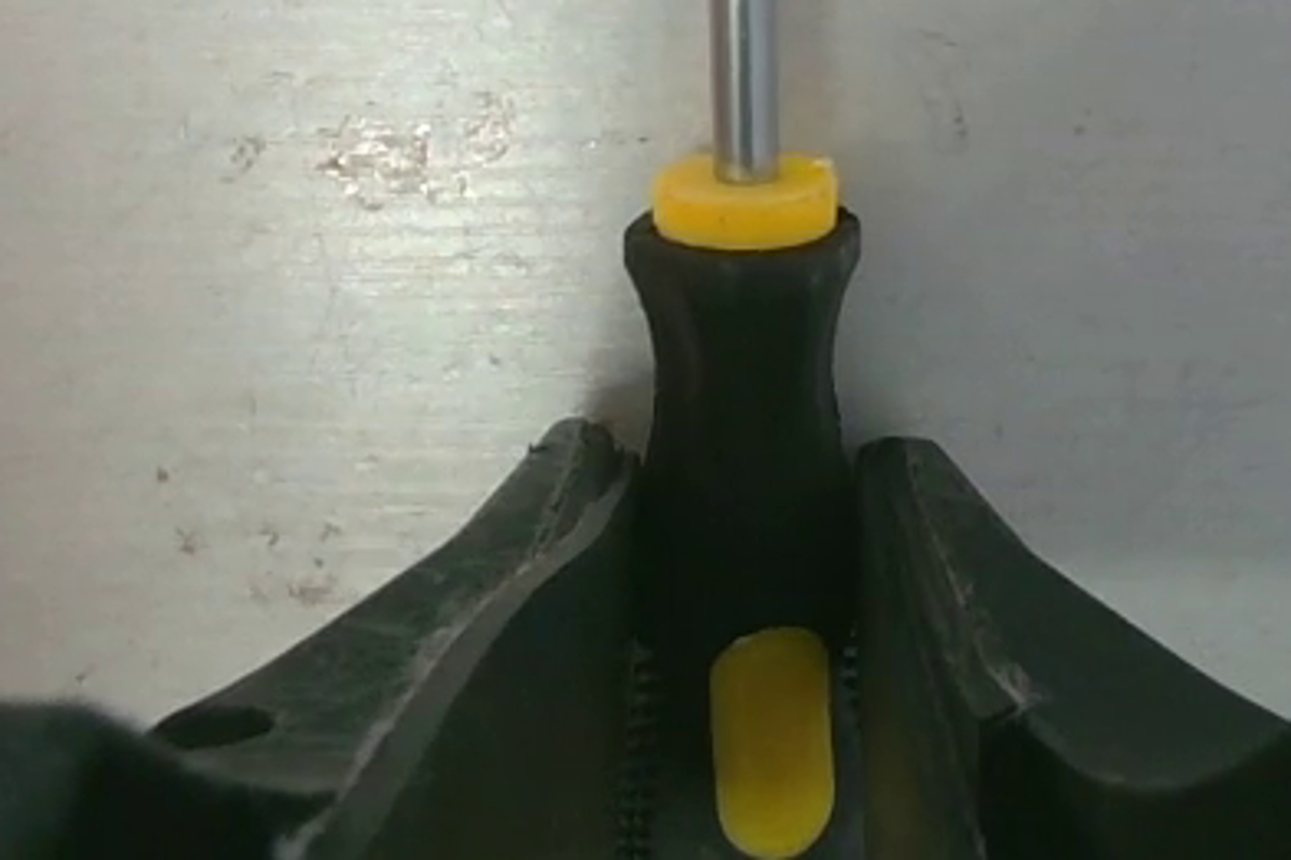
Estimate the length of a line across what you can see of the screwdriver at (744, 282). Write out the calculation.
Real size: about 1.9 cm
Endpoints: (635, 282), (845, 282)
Size in pixels = 845 - 635 = 210 px
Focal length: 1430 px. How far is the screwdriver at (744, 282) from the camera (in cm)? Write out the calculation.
Depth = focal length * real size / size in pixels = 1430 * 1.9 / 210 = 12.9 cm
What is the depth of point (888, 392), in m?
0.147
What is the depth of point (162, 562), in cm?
16.3
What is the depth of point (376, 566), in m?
0.161
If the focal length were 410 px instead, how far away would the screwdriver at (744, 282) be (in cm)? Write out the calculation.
Depth = focal length * real size / size in pixels = 410 * 1.9 / 210 = 3.7 cm
